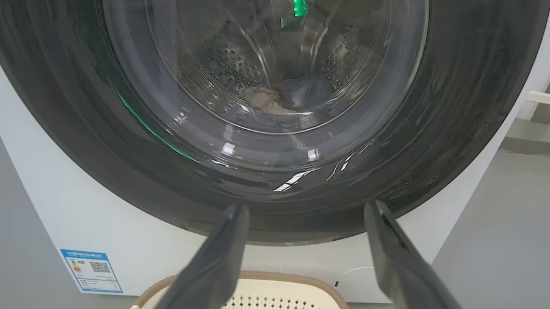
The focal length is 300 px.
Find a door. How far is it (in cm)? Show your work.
Position in the image: (475, 98)
Edge pixels: (19, 95), (518, 95)
Size in pixels = 518 - 19 = 499 px
Actual size ~ 43.3 cm
Distance from the camera = focal length * actual size / size in pixels = 300 * 43.3 / 499 = 26.0 cm
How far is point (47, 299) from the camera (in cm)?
43.9
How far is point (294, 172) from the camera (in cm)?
33.9
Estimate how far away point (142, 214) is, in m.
0.360
